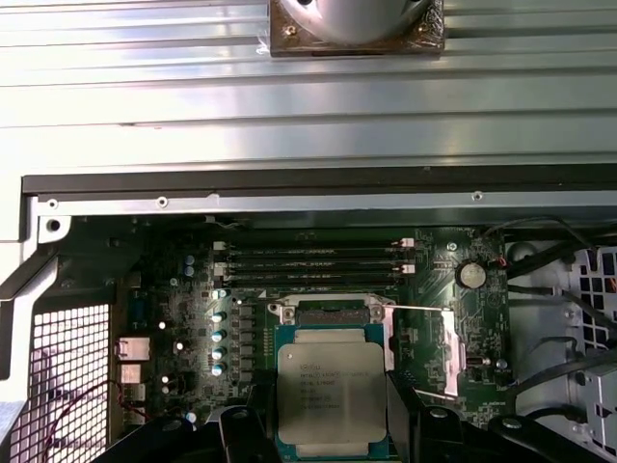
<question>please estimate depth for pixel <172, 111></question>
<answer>0.350 meters</answer>
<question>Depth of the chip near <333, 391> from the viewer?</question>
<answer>0.143 meters</answer>
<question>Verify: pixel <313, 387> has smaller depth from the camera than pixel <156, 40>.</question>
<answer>yes</answer>
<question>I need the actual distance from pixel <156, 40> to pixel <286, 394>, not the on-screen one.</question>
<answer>0.352 meters</answer>
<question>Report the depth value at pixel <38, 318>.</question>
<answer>0.205 meters</answer>
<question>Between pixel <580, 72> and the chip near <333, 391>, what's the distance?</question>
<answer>0.369 meters</answer>
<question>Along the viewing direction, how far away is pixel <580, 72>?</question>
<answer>0.339 meters</answer>
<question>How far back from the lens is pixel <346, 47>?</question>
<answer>0.343 meters</answer>
